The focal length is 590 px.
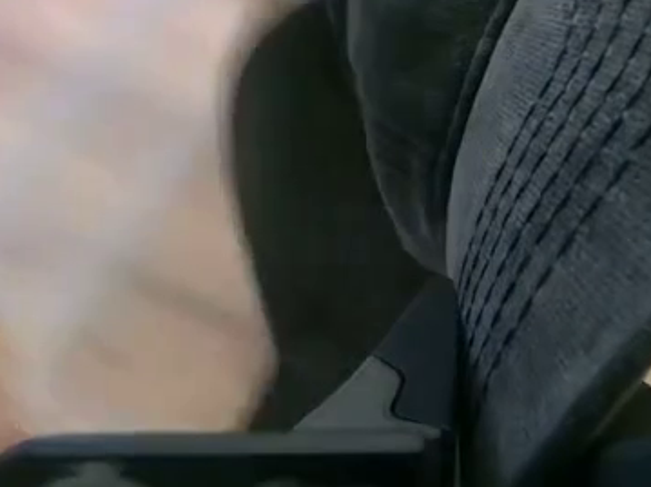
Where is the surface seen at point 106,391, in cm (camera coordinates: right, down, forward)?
(-12.1, 8.3, 35.9)

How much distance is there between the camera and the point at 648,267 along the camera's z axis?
58 millimetres

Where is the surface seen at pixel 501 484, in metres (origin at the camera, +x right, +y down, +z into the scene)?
(0.020, 0.028, 0.067)

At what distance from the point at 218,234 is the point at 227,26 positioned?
15.0 centimetres

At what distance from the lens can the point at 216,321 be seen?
0.360 meters

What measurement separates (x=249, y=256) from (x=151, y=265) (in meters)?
0.059

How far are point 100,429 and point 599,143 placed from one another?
0.344m

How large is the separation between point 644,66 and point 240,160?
0.333 metres

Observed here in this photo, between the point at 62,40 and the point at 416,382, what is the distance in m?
0.440

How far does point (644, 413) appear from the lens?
57mm

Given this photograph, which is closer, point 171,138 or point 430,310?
point 430,310

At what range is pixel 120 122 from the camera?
1.334 ft

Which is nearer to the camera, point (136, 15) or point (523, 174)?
point (523, 174)

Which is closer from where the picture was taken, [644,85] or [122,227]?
[644,85]

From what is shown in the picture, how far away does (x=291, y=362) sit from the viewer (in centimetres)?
34.5

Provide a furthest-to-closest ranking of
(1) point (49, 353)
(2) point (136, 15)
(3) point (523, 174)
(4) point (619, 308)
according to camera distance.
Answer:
1. (2) point (136, 15)
2. (1) point (49, 353)
3. (3) point (523, 174)
4. (4) point (619, 308)

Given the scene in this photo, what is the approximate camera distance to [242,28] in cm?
41.4

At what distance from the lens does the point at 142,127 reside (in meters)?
0.403

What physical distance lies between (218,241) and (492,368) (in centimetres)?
31.0

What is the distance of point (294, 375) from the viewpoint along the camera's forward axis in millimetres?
343

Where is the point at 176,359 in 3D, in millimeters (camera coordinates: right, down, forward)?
(-82, 66, 357)

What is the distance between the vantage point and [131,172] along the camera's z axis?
1.296ft

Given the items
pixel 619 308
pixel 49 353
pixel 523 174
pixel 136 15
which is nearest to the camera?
pixel 619 308
